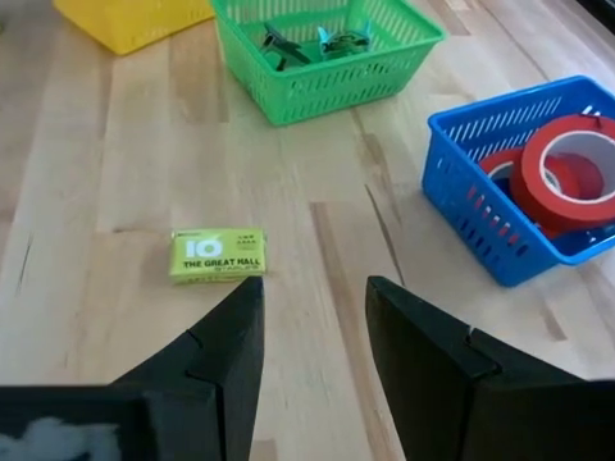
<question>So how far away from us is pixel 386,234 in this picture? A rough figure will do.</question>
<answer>About 27 centimetres.</answer>
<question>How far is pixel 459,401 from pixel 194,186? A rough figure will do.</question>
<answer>About 23 centimetres.</answer>
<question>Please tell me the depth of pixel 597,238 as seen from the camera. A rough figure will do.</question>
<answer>About 26 centimetres.</answer>
